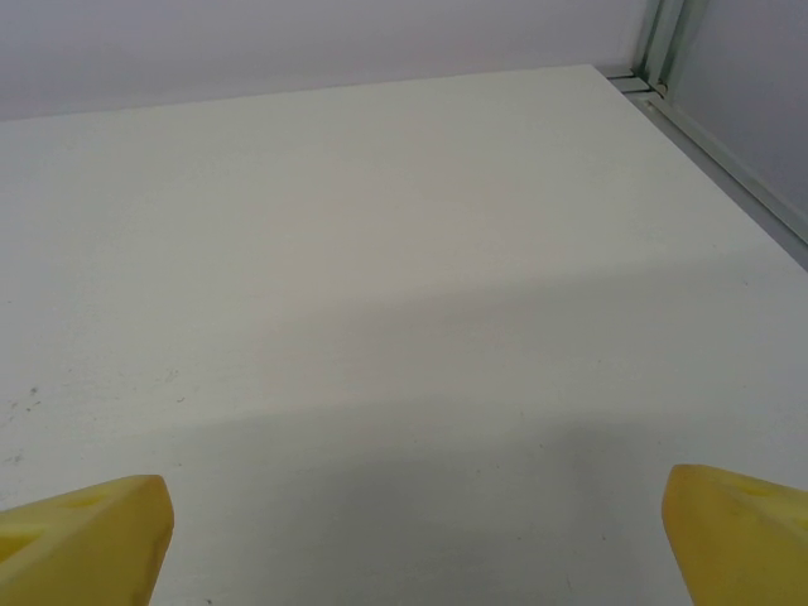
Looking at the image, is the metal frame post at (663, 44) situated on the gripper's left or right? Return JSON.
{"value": "right"}
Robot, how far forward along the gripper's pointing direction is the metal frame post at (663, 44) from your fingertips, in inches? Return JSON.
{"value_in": 14}
